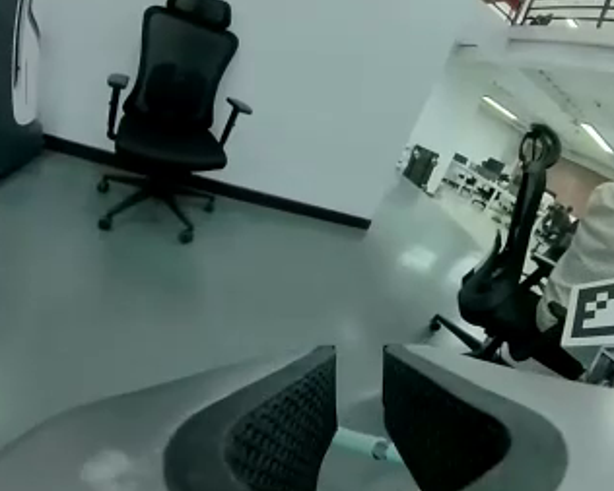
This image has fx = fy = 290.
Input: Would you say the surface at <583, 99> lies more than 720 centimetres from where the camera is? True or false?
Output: false
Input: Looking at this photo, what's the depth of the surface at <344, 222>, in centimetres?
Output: 241.0
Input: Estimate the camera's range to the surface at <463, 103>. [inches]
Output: 186.0
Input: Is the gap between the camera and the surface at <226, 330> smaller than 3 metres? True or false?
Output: true
